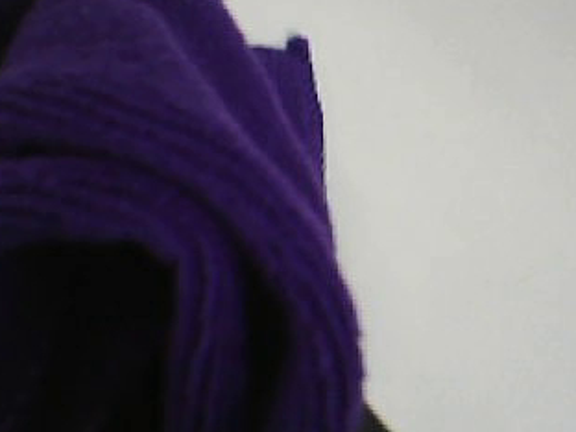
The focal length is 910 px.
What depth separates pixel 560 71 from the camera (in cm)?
28.8

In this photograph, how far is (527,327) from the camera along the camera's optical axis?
27.9cm

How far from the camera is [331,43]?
0.838 feet

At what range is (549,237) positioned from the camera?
0.284 meters

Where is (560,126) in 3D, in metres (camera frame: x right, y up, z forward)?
(0.084, 0.028, 0.287)

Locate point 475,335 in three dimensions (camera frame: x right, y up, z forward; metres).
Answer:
(0.054, -0.034, 0.271)

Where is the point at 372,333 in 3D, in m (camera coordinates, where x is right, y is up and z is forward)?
(0.023, -0.032, 0.257)

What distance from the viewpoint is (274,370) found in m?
0.090

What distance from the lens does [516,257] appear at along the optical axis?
27.8 cm

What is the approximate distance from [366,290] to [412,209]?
0.028 metres

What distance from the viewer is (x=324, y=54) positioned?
0.254 meters

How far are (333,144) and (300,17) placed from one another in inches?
1.44

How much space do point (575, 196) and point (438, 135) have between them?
0.051m

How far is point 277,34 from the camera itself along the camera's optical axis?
248 millimetres

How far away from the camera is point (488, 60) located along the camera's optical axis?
0.277 m
